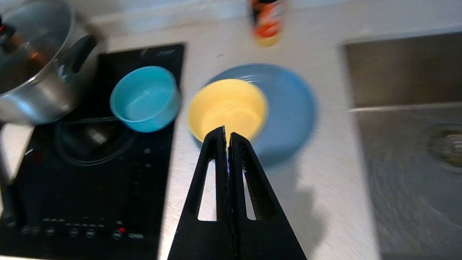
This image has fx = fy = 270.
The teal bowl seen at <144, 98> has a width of 4.5 inches.
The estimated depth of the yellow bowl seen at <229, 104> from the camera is 17.8 inches.
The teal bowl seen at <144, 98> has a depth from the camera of 19.5 inches.
